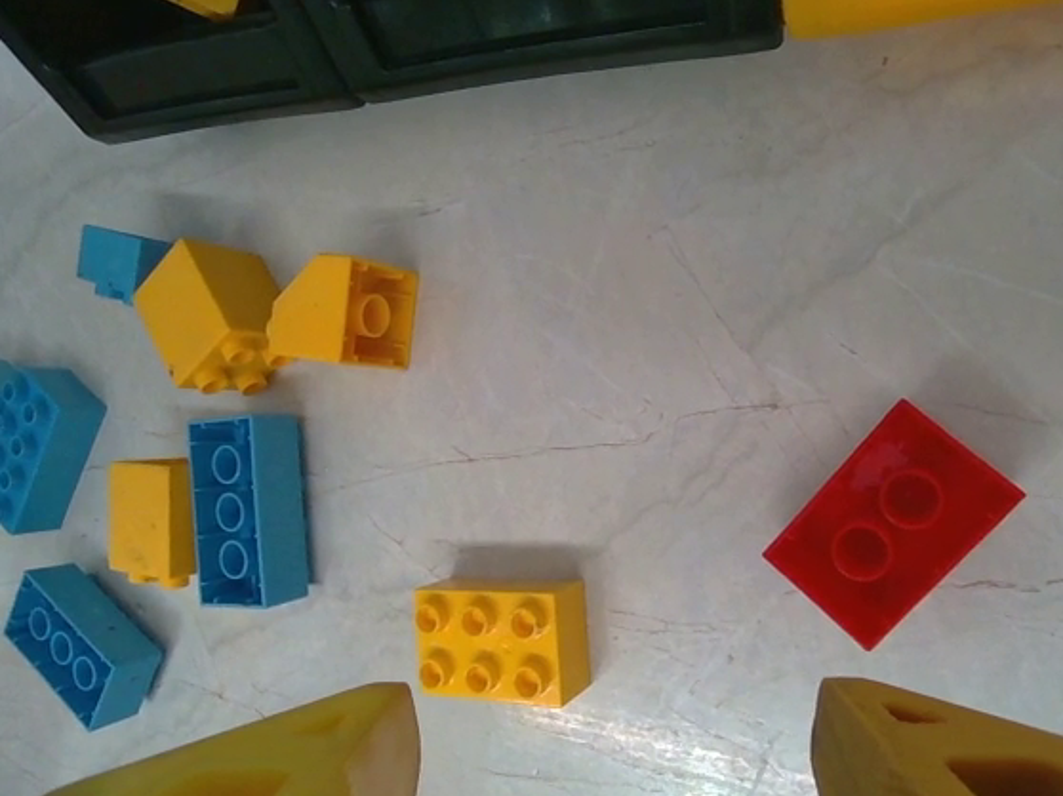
the red brick at x=892, y=520 distance to camera: 16.4 centimetres
straight-line distance the red brick at x=892, y=520 to the yellow six-stud brick at x=503, y=642: 10.9 centimetres
length estimate for the yellow six-stud brick at x=503, y=642: 5.1 centimetres
true width of the yellow six-stud brick at x=503, y=642: 3.3 centimetres
